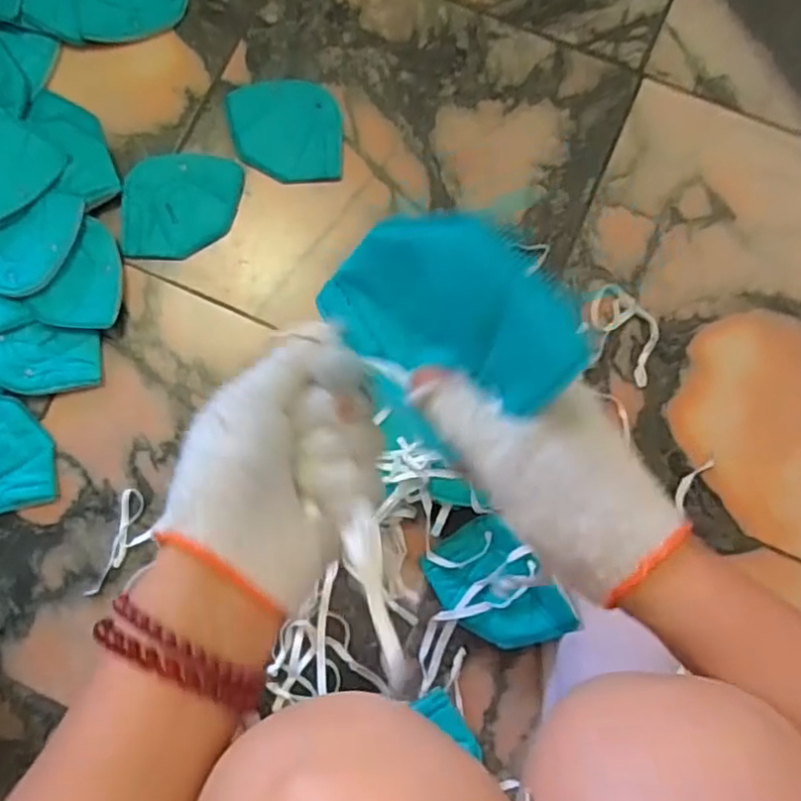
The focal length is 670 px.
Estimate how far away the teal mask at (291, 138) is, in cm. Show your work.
Edge pixels: (228, 130), (343, 130)
Actual size ≈ 11.7 cm
Apparent size = 343 − 228 = 115 px
Distance = focal length × actual size / apparent size = 670 × 11.7 / 115 = 68.2 cm
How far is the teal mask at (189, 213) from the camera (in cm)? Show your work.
Edge pixels: (120, 200), (240, 200)
Actual size ≈ 12.0 cm
Apparent size = 240 − 120 = 120 px
Distance = focal length × actual size / apparent size = 670 × 12.0 / 120 = 67.0 cm
